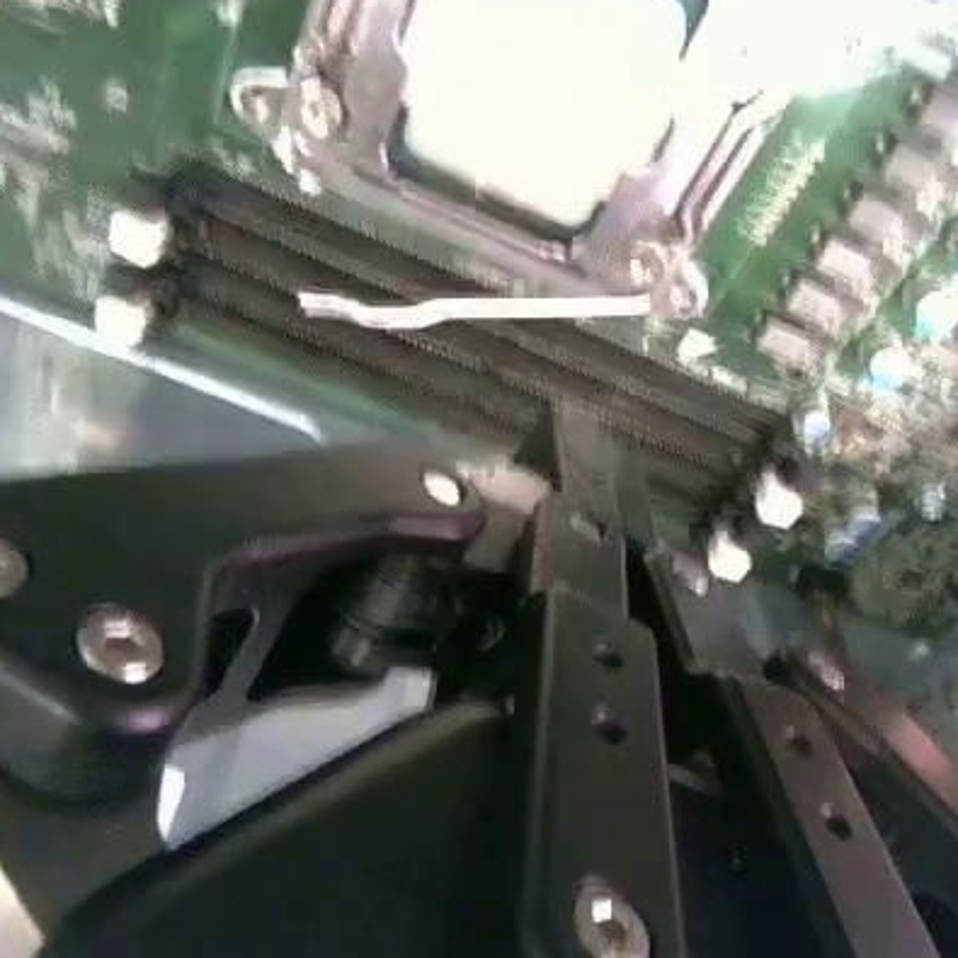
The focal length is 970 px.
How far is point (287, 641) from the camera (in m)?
0.105
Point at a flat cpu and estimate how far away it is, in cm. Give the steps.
Location: (539, 52)
Opposite edges: (416, 20), (662, 129)
Apparent size = √((662 - 416)² + (129 - 20)²) = 269 px
Actual size ≈ 4.8 cm
Distance from the camera = focal length × actual size / apparent size = 970 × 4.8 / 269 = 17.3 cm
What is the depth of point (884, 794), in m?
0.105
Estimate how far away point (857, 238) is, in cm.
19.0
